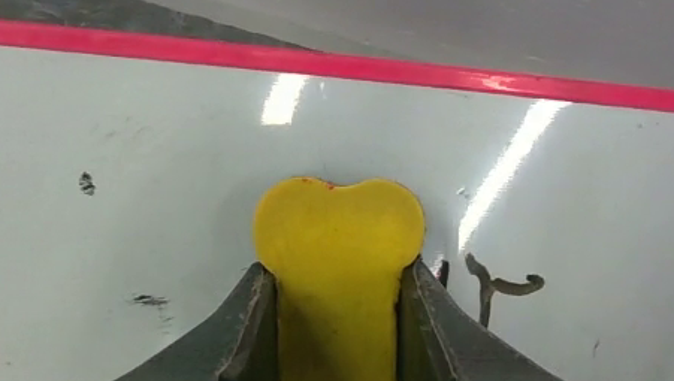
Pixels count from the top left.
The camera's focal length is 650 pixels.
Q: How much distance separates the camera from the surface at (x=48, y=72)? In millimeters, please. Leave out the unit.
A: 150
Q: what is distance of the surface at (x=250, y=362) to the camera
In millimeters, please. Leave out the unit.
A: 89
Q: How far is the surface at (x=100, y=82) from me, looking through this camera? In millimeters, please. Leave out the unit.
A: 150
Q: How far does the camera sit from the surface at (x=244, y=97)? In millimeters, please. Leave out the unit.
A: 150
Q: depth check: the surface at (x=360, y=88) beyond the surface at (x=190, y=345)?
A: Yes.
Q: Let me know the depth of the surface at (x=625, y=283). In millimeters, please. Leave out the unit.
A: 157
